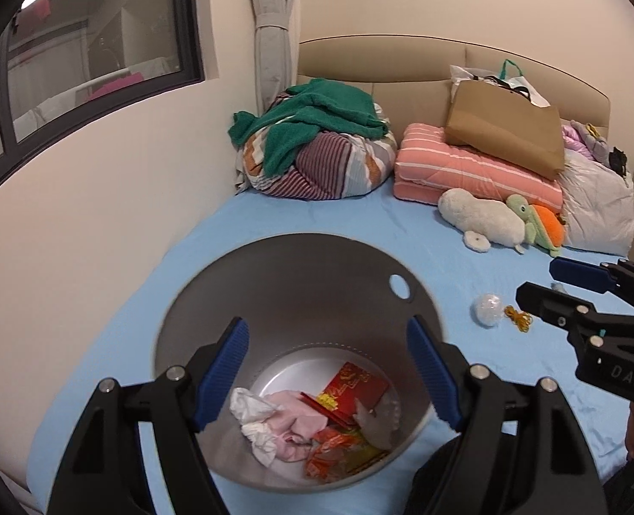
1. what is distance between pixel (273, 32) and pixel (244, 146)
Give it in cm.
The distance is about 54.4 cm.
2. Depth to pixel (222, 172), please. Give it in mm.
Roughly 945 mm.
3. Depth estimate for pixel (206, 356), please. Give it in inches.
Close to 3.4 in.
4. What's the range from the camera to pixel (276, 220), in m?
0.832 m from the camera.
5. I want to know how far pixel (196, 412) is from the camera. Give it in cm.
Looks like 6.3 cm.
